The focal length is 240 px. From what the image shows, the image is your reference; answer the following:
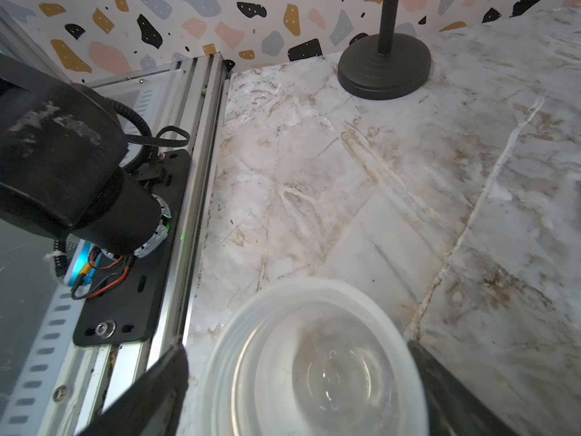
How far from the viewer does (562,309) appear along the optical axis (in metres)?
0.16

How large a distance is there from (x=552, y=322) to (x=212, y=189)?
305 mm

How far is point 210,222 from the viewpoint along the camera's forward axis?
25.5 cm

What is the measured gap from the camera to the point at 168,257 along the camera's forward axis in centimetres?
24.0

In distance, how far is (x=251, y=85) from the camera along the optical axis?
361 millimetres

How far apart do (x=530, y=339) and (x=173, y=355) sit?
0.710 feet

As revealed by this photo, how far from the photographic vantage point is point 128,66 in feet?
1.42

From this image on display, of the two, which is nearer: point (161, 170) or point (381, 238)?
point (381, 238)

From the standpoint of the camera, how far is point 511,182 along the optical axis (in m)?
0.21

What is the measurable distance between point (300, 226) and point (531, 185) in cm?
20.5

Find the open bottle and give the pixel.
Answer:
[315,362]

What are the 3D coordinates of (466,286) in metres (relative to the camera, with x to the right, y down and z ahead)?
(0.134, 0.049, 0.181)

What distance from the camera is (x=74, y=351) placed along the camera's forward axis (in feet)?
0.70

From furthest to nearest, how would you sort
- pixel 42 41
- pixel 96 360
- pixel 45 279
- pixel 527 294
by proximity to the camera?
pixel 42 41, pixel 45 279, pixel 96 360, pixel 527 294

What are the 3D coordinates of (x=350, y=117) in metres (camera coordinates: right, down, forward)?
(0.073, -0.113, 0.289)

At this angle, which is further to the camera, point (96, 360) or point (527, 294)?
point (96, 360)

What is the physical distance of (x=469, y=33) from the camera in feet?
1.05

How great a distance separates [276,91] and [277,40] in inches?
5.10
